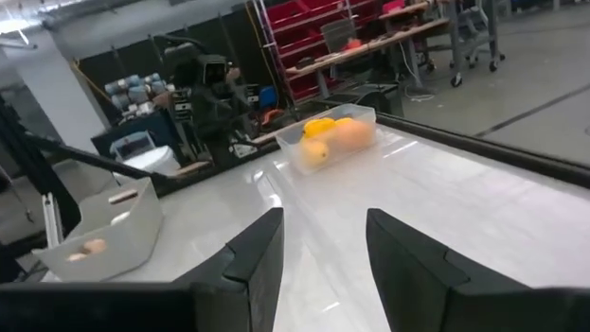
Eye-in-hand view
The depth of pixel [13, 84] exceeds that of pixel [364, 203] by 3.73 m.
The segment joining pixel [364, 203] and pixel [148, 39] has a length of 4.56 m.
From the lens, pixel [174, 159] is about 2.46 m away.
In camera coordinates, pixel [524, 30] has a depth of 4.80 m.
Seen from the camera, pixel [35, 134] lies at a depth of 0.63 m.
